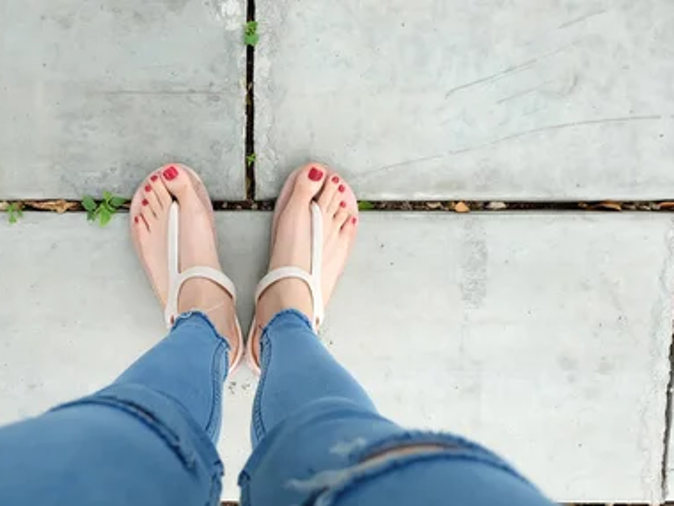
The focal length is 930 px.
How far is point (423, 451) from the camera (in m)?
0.627
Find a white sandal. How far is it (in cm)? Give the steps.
Location: (293, 270)
Edge pixels: (258, 373), (304, 167)
Span in the image = sqrt((304 - 258)^2 + (373 - 167)^2) = 211 px
Actual span ≈ 24.0 cm
Distance = focal length * actual span / span in the image = 930 * 24.0 / 211 = 105.8 cm
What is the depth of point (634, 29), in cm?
102.3
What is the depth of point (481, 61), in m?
1.033
